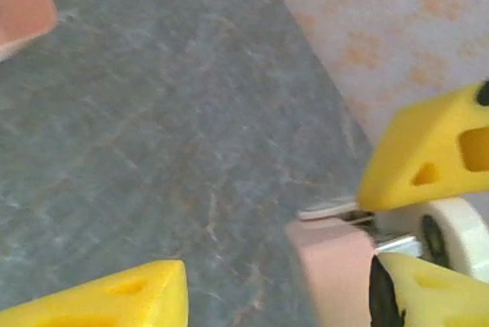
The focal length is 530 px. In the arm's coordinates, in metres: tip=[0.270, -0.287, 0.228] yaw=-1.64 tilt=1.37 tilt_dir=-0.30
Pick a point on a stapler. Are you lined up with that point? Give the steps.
Stapler: pixel (337, 280)
Going straight down, the gripper lands: below the image
Offset right in the image ≈ 0.021 m
Offset up in the image ≈ 0.007 m
Image right, in the arm's axes = (cos(yaw), sin(yaw)) = (cos(-1.64), sin(-1.64)) = (-0.069, -0.998)
Image up, in the arm's axes = (-sin(yaw), cos(yaw)) = (0.998, -0.069)
Move = offset right * image right + offset up * image up = 0.021 * (-0.069, -0.998) + 0.007 * (0.998, -0.069) = (0.006, -0.021) m
Goal = tip + move = (0.270, -0.287) + (0.006, -0.021) = (0.276, -0.308) m
Distance to move = sqrt(0.006^2 + (-0.021)^2) = 0.022 m
Lined up (within 0.02 m)? 0.022 >= 0.02, so no
